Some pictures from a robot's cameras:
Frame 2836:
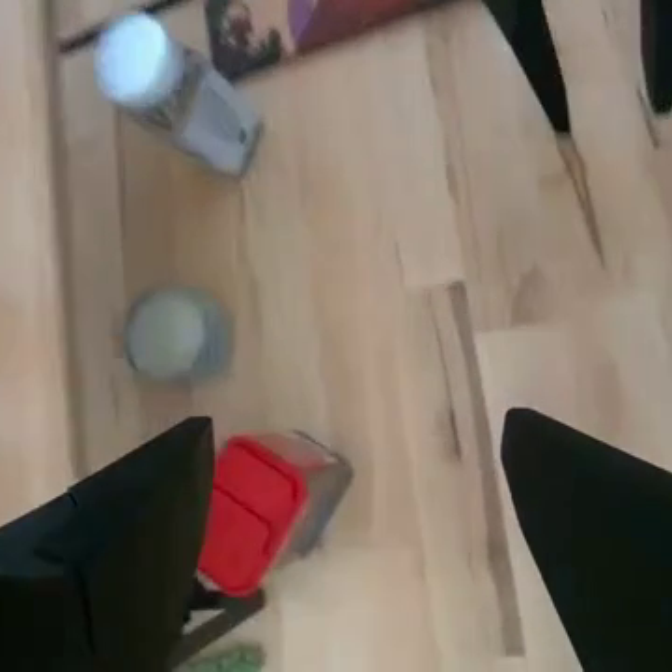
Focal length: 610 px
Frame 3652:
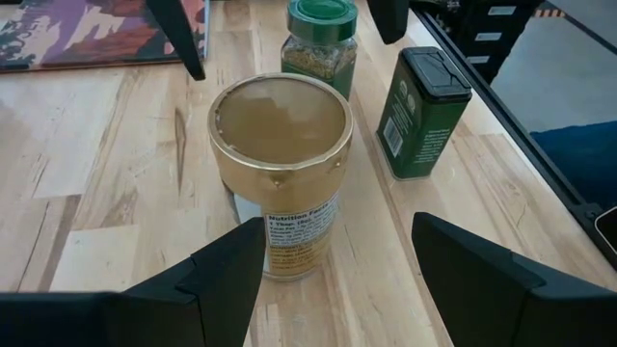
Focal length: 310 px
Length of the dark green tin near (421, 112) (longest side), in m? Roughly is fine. My estimate is 0.10 meters.
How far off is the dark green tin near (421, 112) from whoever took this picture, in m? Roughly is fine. Approximately 0.20 meters.
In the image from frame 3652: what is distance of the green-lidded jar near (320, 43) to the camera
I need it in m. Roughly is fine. 0.19 meters from the camera.
